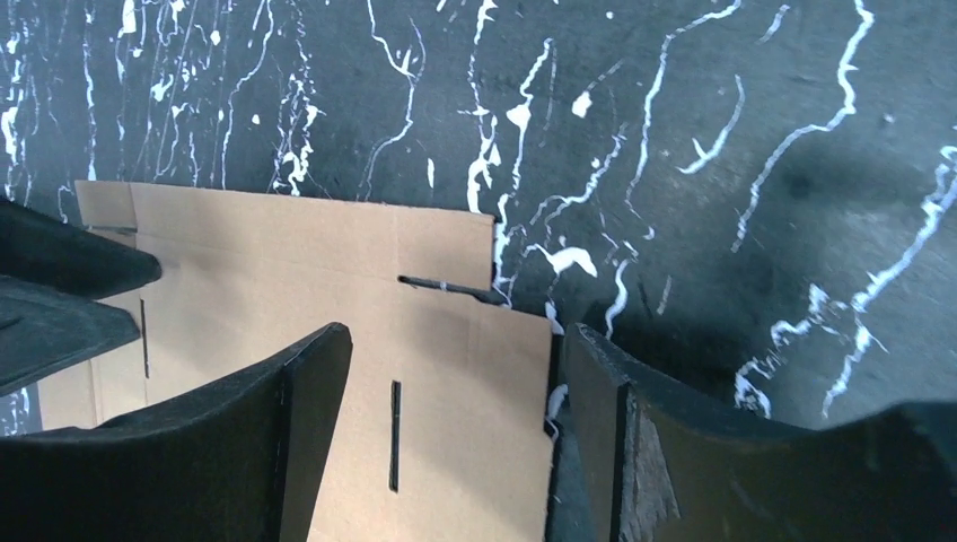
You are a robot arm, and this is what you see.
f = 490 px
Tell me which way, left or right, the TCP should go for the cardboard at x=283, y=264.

left

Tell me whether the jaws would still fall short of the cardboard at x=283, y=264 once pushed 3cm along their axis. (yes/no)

yes

